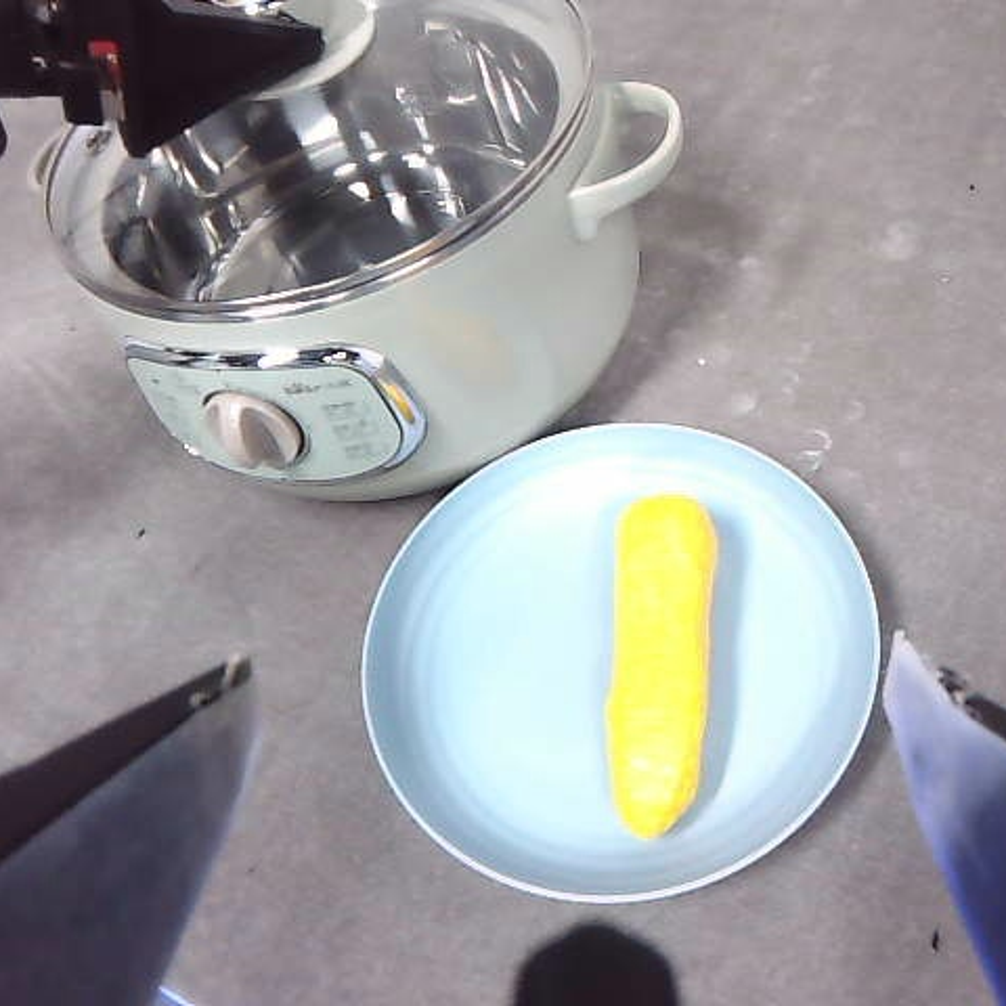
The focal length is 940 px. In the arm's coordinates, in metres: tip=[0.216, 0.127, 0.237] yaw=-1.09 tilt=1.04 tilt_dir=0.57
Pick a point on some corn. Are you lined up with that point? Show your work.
Corn: pixel (661, 661)
Where the gripper would land if lowered vertically: (679, 1002)
Gap right in the image ≈ 0.002 m
Gap up in the image ≈ 0.101 m
Image right, in the arm's axes = (cos(yaw), sin(yaw)) = (cos(-1.09), sin(-1.09)) = (0.462, -0.887)
Image up, in the arm's axes = (-sin(yaw), cos(yaw)) = (0.887, 0.462)
Move = gap right × image right + gap up × image up = 0.002 × (0.462, -0.887) + 0.101 × (0.887, 0.462) = (0.091, 0.045) m
New position = tip + move = (0.216, 0.127) + (0.091, 0.045) = (0.307, 0.172) m
Length of the move = √(0.091² + 0.045²) = 0.102 m
Lined up (within 0.02 m)? 0.102 ≥ 0.02, so no
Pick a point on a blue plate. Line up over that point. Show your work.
Blue plate: pixel (457, 690)
Where the gripper would land if lowered vertically: (679, 1002)
Gap right in the image ≈ -0.081 m
Gap up in the image ≈ 0.111 m
Image right, in the arm's axes = (cos(yaw), sin(yaw)) = (cos(-1.09), sin(-1.09)) = (0.462, -0.887)
Image up, in the arm's axes = (-sin(yaw), cos(yaw)) = (0.887, 0.462)
Move = gap right × image right + gap up × image up = -0.081 × (0.462, -0.887) + 0.111 × (0.887, 0.462) = (0.061, 0.123) m
New position = tip + move = (0.216, 0.127) + (0.061, 0.123) = (0.277, 0.250) m
Length of the move = √(0.061² + 0.123²) = 0.137 m
Lined up before the move (within 0.02 m)? 0.137 ≥ 0.02, so no
